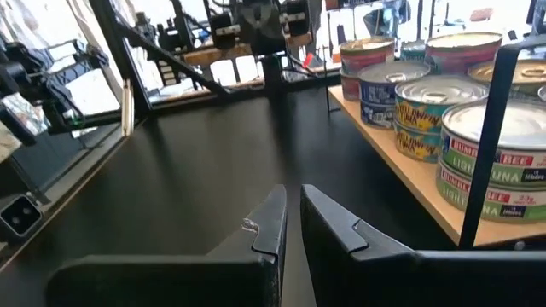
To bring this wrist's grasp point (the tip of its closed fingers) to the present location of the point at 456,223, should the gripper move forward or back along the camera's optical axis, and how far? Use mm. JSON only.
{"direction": "forward", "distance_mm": 94}

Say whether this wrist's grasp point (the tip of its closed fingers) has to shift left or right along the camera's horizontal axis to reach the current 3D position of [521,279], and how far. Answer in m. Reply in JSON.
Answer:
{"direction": "right", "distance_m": 0.021}

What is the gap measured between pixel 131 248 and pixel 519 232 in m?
0.360

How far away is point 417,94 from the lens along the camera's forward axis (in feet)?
0.920

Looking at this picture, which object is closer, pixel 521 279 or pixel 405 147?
pixel 521 279

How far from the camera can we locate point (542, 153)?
0.163m

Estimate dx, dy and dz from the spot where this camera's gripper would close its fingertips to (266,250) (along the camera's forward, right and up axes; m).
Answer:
(-0.049, -0.012, -0.003)

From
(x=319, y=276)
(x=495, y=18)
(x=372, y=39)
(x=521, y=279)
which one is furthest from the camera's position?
(x=495, y=18)

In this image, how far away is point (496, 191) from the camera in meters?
0.184

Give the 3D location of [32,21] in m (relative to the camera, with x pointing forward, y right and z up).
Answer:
(2.642, -2.282, 1.249)

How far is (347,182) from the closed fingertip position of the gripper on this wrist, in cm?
25.8

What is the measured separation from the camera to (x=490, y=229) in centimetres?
19.1

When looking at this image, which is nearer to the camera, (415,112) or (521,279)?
(521,279)

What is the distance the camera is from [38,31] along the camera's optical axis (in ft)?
8.820

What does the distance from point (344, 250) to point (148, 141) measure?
613 millimetres

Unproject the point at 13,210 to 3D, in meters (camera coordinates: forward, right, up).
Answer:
(0.353, -0.330, -0.075)

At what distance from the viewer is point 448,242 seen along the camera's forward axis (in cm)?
25.1

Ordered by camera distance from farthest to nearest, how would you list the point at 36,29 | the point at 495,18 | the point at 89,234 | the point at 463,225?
the point at 495,18, the point at 36,29, the point at 89,234, the point at 463,225

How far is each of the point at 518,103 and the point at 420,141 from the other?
0.254 ft

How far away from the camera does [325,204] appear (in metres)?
0.085

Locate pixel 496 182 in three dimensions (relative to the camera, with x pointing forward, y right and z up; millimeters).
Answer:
(182, 149, -20)

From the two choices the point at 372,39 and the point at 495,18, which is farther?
the point at 495,18

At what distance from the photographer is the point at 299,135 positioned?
49.3cm

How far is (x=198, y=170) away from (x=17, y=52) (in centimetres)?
56.5

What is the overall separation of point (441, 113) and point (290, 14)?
0.373 meters

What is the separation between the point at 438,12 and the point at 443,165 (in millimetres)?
4207

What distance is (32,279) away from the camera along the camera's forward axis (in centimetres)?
30.6
